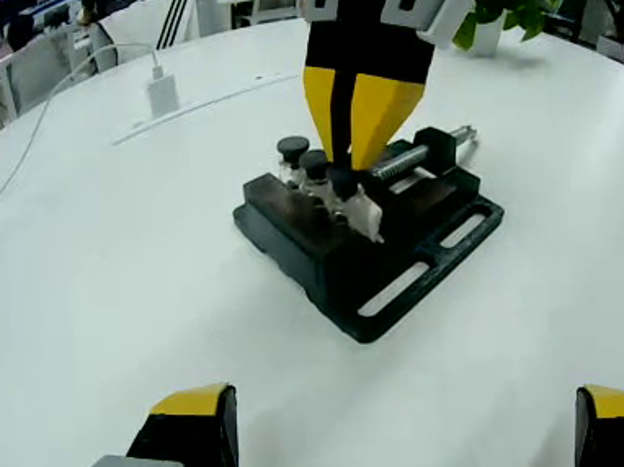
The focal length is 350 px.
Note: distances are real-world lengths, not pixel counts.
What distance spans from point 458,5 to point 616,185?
1.030ft

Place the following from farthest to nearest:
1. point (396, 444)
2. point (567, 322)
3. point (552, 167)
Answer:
point (552, 167) > point (567, 322) > point (396, 444)

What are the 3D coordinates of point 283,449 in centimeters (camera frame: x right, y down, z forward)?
(-1.8, 9.4, 13.2)

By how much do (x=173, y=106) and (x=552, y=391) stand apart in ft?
1.610

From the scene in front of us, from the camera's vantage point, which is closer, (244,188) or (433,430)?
(433,430)

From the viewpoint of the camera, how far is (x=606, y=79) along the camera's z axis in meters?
0.670

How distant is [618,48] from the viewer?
8.741 ft

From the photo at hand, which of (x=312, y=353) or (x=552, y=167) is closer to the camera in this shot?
(x=312, y=353)

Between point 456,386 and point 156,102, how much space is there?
0.448 meters

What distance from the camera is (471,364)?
0.151 m

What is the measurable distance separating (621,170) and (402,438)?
1.304 ft

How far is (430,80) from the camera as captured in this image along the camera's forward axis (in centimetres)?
47.4

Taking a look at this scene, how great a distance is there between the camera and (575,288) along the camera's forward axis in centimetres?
17.5

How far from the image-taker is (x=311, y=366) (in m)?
0.162

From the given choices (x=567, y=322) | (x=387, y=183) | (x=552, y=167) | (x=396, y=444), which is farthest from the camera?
(x=552, y=167)

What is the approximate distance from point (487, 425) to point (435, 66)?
588 millimetres

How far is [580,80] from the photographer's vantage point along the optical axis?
0.581 meters

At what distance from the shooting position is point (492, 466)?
4.38 inches

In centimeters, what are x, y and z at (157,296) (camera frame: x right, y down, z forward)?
(-10.0, 3.7, 20.2)

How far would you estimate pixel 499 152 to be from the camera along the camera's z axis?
30.5 centimetres

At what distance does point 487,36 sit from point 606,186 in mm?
507

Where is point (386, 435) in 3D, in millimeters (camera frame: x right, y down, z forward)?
(28, 89, 132)
